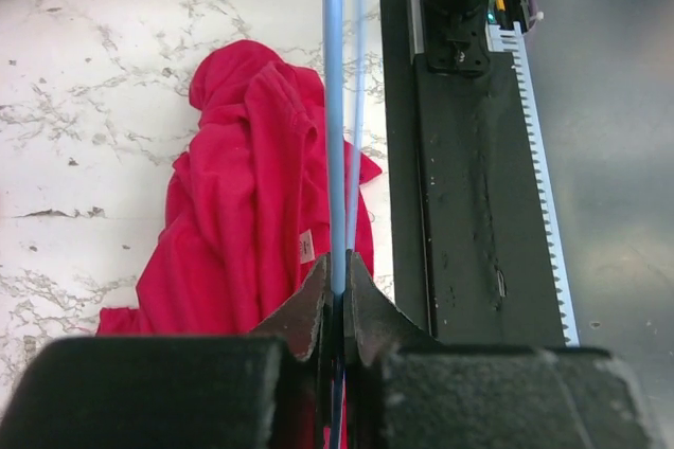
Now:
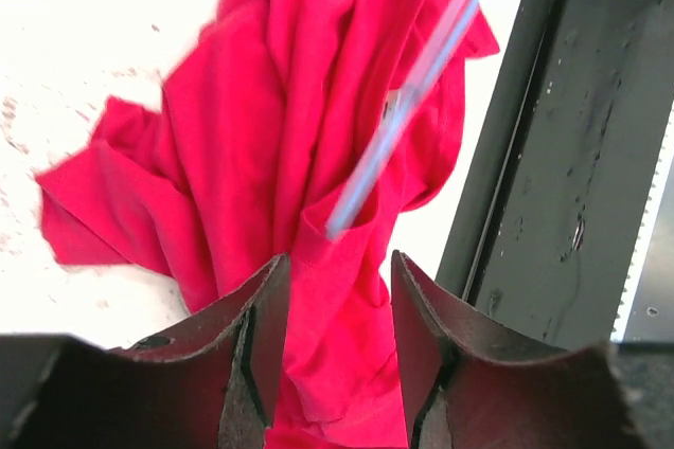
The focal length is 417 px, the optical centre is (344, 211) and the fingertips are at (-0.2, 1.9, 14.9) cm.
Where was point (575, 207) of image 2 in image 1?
[490, 261]
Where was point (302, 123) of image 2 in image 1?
[242, 281]
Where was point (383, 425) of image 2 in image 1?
out of view
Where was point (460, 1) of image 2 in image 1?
[338, 150]
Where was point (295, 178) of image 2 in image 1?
[249, 323]
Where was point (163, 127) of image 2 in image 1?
[142, 318]
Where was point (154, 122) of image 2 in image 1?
[137, 316]
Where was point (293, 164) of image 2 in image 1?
[244, 313]
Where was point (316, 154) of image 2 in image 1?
[260, 299]
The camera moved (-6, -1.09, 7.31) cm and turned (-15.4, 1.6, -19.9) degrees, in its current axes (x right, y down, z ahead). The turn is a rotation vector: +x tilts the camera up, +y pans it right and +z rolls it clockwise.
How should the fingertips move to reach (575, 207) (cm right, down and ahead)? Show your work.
In image 1: (490, 261)
Lens distortion: small
Without the rotation = (490, 261) rotated by (15.4, -1.6, 19.9) degrees = (470, 195)
Shift in x = 470 - 575 = -105 px
Pixels from centre = 470 - 344 = 126 px
Depth = (focal length * move right - pixels from centre * move ahead) / shift = (417 * (-6) - 126 * 7.31) / (-105) = (-2502 - 921.06) / (-105) = -3423.06 / (-105) = 32.6 cm
Right of the camera ≈ 18.3 cm
Down from the camera ≈ -0.3 cm
From the fingertips = (right, down, depth) - fingertips = (18.3, -0.3, 32.6) - (-0.2, 1.9, 14.9) = (18.5, -2.2, 17.7) cm
Between the fingers? no
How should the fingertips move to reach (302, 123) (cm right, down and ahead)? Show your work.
In image 1: (242, 281)
Lens distortion: small
Without the rotation = (242, 281) rotated by (15.4, -1.6, 19.9) degrees = (231, 129)
Shift in x = 231 - 302 = -71 px
Pixels from centre = 231 - 344 = -113 px
Depth = (focal length * move right - pixels from centre * move ahead) / shift = (417 * (-6) - (-113) * 7.31) / (-71) = (-2502 - (-826.03)) / (-71) = -1675.97 / (-71) = 23.6 cm
Right of the camera = (x - centre x) * depth / focal length = (302 - 344) * 23.6 / 417 = -2.4 cm
Down from the camera = (y - centre y) * depth / focal length = (123 - 211) * 23.6 / 417 = -5.0 cm
From the fingertips = (right, down, depth) - fingertips = (-2.4, -5.0, 23.6) - (-0.2, 1.9, 14.9) = (-2.2, -6.9, 8.7) cm
Between the fingers? no
